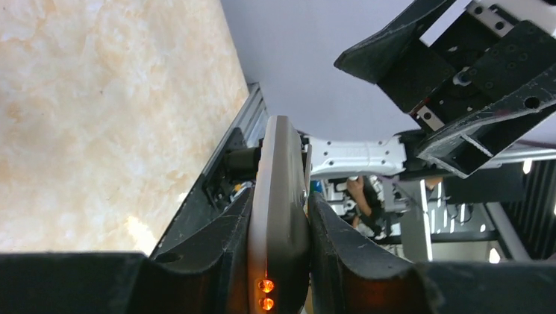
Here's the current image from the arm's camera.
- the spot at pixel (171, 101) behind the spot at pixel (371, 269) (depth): 40.2 cm
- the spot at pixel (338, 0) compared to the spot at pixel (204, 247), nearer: the spot at pixel (204, 247)
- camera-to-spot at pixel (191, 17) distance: 54.9 cm
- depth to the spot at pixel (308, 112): 87.5 cm
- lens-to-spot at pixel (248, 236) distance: 10.0 cm
